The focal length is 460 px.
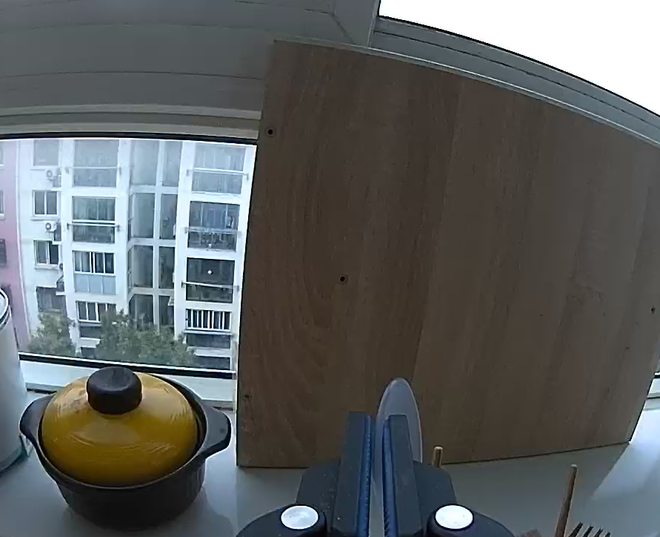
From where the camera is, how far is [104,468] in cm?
30.1

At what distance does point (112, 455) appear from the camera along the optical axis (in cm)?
30.9

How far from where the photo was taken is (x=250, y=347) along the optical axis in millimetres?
413

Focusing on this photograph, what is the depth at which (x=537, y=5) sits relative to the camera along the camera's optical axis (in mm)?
467

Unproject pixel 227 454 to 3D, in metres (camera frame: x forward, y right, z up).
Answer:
(0.454, -0.114, -0.196)

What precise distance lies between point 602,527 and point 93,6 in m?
0.753

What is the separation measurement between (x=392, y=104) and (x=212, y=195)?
0.734 ft

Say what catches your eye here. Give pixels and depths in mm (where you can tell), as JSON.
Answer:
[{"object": "white plastic spoon", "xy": [399, 407]}, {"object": "yellow-lidded pot", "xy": [121, 437], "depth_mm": 322}, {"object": "wooden board", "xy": [446, 318], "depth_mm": 437}]

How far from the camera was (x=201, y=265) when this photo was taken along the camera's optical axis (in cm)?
52.3

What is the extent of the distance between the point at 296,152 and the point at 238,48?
116 mm

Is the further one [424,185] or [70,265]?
[70,265]

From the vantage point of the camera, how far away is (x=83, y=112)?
39.0 centimetres

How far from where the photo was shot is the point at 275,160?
38.2 cm

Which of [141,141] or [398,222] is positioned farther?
[141,141]

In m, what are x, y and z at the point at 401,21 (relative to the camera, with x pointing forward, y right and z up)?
(0.447, 0.071, 0.274)

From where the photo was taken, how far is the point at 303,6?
37.7 centimetres

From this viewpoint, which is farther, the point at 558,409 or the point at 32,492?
the point at 558,409
